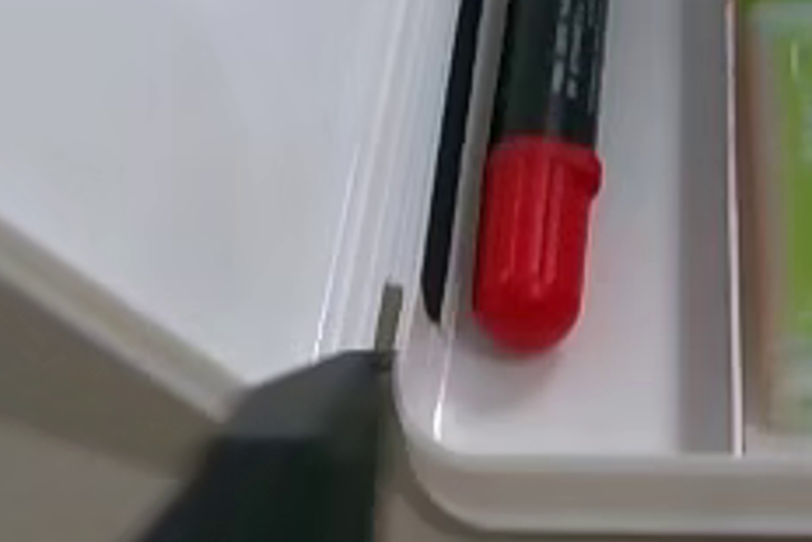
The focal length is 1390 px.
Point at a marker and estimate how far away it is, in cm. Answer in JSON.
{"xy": [551, 68], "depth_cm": 21.5}
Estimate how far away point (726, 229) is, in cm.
21.2
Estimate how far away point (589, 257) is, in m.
0.21
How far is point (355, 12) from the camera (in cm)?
21.9
